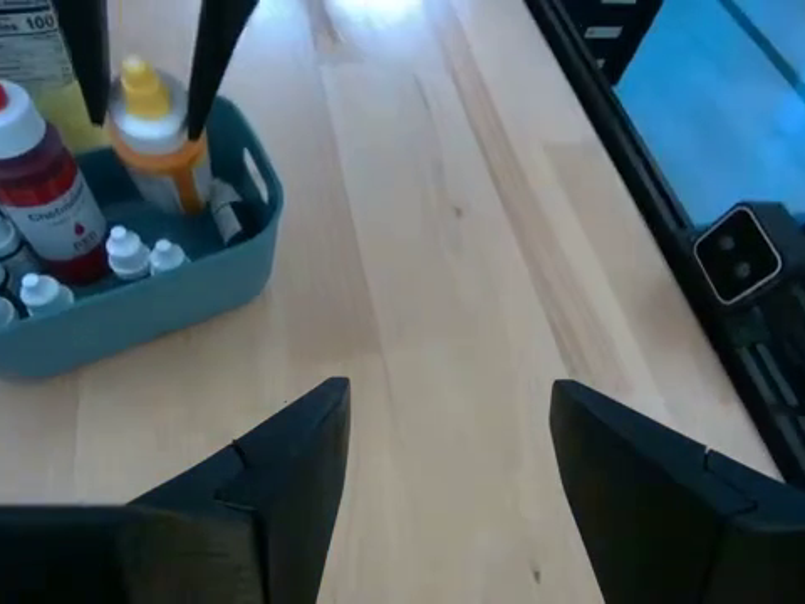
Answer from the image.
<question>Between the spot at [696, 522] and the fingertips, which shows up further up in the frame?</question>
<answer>The fingertips</answer>
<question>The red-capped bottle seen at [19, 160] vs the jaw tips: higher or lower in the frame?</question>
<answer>Higher</answer>
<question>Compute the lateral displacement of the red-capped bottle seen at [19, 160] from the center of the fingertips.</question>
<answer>Left: 6 in</answer>
